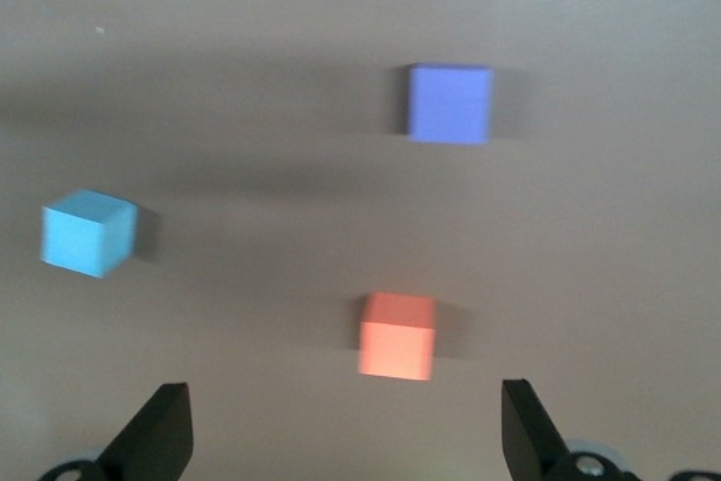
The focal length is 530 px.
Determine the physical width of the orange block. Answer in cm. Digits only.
7.3

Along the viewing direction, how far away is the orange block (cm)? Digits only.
51.3

